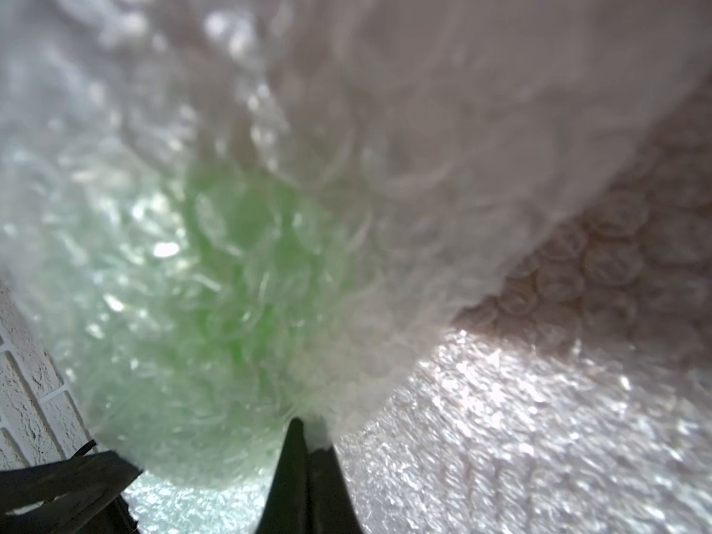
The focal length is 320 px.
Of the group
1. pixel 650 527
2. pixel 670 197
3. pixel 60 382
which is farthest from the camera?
pixel 60 382

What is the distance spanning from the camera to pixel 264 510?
63 millimetres

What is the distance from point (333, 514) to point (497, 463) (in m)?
0.07

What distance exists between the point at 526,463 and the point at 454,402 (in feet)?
0.08

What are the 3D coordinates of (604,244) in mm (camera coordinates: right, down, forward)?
(53, -5, 77)

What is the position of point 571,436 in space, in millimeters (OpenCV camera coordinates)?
(58, 43, 98)

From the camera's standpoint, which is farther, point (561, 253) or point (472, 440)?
point (472, 440)

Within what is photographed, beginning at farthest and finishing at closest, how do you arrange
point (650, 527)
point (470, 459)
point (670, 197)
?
point (470, 459) > point (650, 527) > point (670, 197)

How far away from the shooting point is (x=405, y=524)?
0.521 feet

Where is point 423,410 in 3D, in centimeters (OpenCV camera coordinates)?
(2.4, 5.0, 12.5)

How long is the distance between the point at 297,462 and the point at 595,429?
0.254ft

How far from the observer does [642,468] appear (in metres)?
0.09

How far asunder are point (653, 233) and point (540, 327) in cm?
3.0

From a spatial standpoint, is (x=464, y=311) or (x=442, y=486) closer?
(x=464, y=311)

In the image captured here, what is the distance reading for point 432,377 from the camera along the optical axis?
0.384 ft

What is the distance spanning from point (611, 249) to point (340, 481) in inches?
2.95

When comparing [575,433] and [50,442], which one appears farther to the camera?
[50,442]

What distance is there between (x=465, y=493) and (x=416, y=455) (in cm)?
2.0

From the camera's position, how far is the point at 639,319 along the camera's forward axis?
8.0cm

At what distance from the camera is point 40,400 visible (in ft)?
1.57

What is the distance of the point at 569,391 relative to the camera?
9.3cm

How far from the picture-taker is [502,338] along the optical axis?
3.87 inches

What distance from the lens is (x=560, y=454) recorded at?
10.1 centimetres
